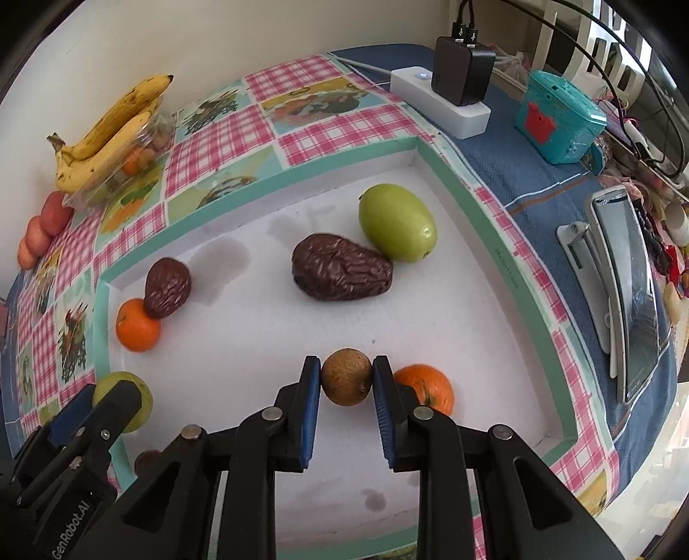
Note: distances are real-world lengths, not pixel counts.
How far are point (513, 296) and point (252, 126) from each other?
27.2 centimetres

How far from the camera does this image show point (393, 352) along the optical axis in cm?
14.1

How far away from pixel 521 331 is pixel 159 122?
1.291ft

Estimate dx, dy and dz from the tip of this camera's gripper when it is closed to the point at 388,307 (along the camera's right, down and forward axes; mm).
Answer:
(25, -30, 20)

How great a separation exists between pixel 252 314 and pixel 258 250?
0.04 m

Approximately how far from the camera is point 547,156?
0.18 m

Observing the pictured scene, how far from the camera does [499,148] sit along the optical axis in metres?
0.19

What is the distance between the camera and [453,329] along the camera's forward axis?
142mm

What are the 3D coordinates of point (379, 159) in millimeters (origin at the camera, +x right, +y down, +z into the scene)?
(26, -98, 170)

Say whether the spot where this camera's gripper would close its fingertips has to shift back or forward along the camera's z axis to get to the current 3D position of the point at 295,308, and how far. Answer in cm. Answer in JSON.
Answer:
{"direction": "forward", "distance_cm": 2.6}

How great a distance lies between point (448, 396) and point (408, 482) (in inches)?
2.34

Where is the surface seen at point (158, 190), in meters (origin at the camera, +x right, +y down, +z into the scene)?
(-0.188, -0.108, 0.205)

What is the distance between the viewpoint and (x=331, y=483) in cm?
12.0

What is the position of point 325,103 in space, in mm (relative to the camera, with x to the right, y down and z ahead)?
(-18, -198, 218)

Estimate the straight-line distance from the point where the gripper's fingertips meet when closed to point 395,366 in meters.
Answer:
0.03

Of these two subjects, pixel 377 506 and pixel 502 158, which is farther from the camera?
pixel 502 158

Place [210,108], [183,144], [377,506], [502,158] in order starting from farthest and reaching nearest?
[210,108]
[183,144]
[502,158]
[377,506]

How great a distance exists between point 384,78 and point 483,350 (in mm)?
322

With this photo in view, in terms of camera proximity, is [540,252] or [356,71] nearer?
[540,252]

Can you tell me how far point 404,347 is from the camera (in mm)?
141

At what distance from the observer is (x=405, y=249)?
134 mm

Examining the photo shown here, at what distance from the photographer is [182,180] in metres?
0.20

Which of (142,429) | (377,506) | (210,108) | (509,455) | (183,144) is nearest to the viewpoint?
(509,455)

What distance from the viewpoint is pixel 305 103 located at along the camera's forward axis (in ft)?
0.74

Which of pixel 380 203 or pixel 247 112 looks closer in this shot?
pixel 380 203

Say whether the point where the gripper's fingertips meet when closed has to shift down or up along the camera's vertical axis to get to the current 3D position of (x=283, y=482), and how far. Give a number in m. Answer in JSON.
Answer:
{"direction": "down", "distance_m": 0.070}

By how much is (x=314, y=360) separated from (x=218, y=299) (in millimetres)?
90
